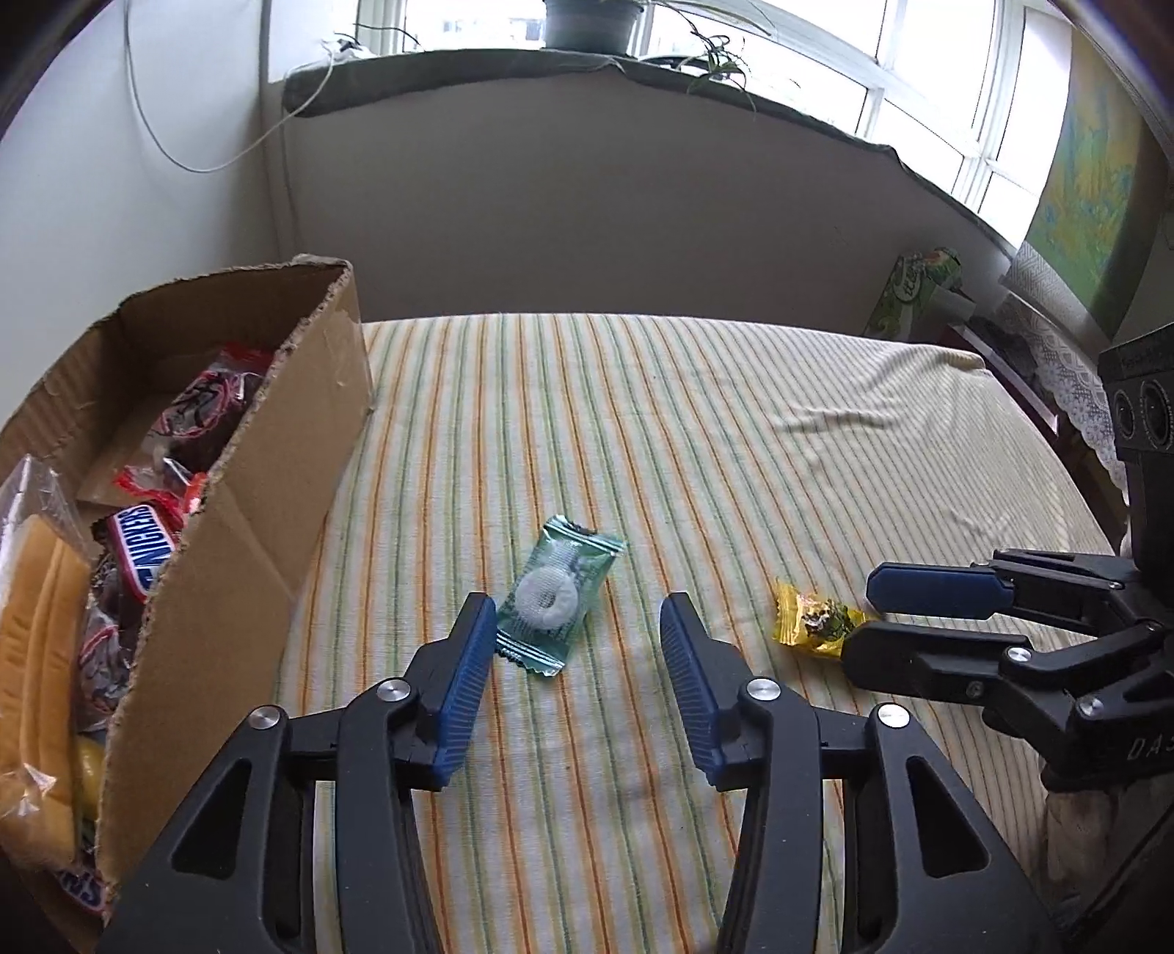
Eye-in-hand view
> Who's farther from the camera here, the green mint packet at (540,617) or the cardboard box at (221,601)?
the green mint packet
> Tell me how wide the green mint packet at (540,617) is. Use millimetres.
20 mm
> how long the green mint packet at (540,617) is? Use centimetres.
4.1 cm
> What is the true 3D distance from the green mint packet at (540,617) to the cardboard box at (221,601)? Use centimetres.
7.6 cm
